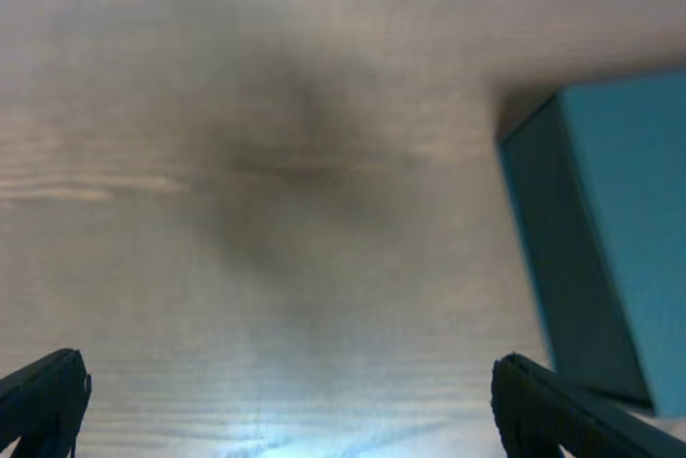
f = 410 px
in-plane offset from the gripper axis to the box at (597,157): right: 0.172 m; up: 0.008 m
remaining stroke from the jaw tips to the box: 0.153 m
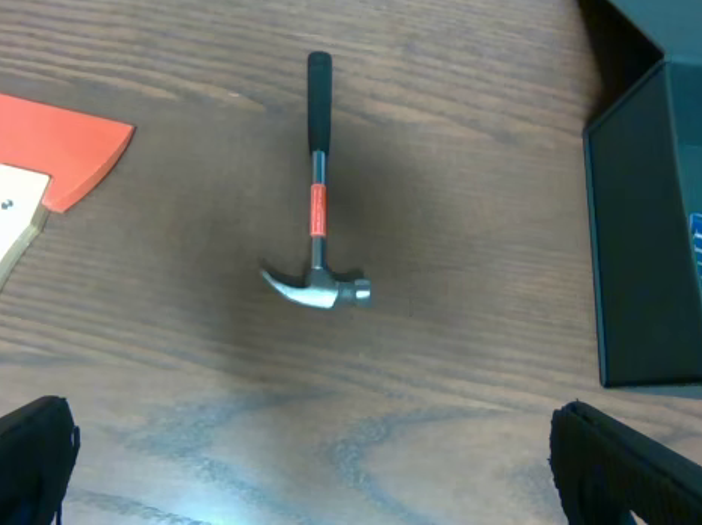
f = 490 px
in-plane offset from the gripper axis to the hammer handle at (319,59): right: 0.003 m; up: 0.043 m
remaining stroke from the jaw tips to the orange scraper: 0.237 m
